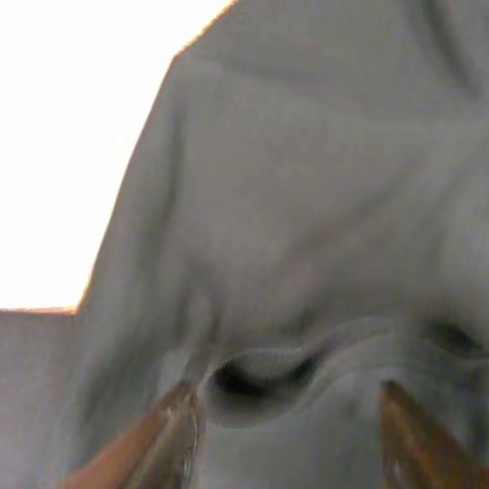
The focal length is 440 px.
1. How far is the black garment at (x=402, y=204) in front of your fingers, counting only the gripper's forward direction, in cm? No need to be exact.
12 cm.
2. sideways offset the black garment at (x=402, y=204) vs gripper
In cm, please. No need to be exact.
5 cm right.
